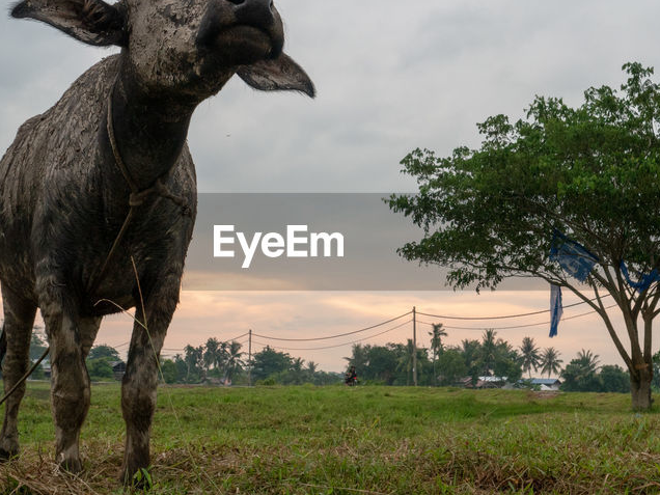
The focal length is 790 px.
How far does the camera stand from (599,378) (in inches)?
3010

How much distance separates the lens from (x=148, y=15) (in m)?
3.50

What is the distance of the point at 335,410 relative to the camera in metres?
12.7

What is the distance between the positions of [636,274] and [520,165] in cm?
386

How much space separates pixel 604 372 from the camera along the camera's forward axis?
7465cm

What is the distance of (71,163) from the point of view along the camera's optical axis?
399 cm

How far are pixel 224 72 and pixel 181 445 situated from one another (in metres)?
3.23

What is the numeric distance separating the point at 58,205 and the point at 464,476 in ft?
7.99

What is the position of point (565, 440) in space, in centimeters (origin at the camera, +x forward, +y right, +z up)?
(517, 157, -129)

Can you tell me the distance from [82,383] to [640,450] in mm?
3037

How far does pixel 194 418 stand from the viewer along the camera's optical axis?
10817 mm

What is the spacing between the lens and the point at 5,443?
5594mm

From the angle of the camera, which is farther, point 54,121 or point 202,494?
point 54,121

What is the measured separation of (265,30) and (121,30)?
38.0 inches

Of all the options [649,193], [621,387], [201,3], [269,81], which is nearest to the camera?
[201,3]

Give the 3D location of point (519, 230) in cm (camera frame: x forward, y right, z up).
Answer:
(1855, 453, 40)

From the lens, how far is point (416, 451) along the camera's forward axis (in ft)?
15.4

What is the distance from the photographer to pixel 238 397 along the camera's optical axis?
1531 centimetres

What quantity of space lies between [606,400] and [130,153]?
20.8m

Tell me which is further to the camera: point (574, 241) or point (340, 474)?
point (574, 241)

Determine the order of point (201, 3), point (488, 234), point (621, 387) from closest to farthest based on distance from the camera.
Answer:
point (201, 3) → point (488, 234) → point (621, 387)

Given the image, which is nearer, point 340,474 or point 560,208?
point 340,474

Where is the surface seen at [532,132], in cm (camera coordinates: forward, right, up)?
(1810, 474, 269)
